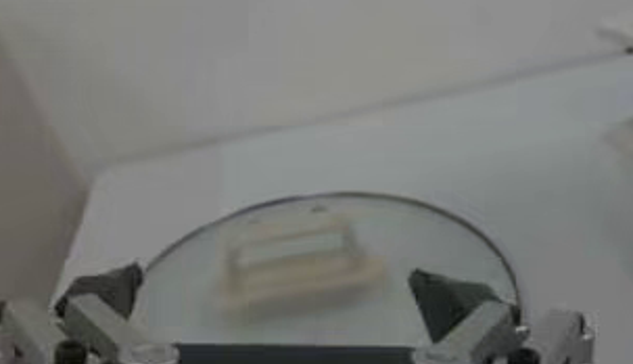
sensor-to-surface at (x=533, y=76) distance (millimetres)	736
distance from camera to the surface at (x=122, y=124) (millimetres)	713
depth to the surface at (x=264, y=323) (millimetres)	475
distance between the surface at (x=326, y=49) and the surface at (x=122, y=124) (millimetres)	230
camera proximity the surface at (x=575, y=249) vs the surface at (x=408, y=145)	surface at (x=575, y=249)
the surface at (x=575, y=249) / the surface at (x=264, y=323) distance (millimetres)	218
